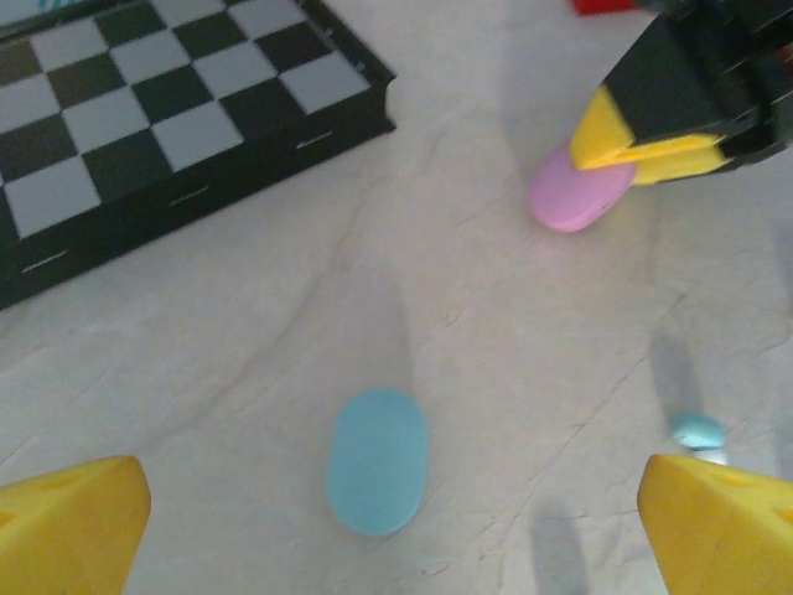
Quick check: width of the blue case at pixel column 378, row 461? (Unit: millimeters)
40
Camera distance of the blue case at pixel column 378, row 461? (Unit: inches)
7.9
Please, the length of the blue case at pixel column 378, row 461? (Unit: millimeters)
58
